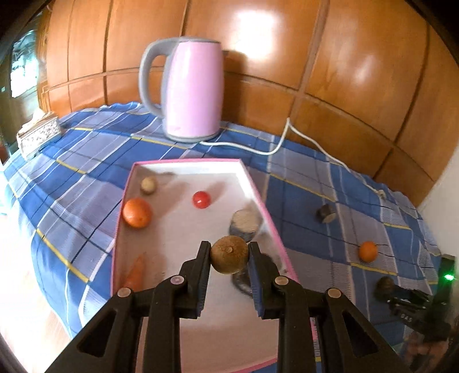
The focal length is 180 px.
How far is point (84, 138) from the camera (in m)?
0.361
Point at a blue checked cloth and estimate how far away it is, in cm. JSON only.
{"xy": [101, 141], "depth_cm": 35.4}
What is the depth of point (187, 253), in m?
0.201
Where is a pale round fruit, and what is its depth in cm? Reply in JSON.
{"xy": [230, 251], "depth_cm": 10.1}
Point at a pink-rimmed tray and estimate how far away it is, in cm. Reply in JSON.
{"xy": [228, 339], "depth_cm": 13.6}
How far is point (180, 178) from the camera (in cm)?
29.1
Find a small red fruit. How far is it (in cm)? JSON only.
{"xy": [201, 198], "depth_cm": 23.9}
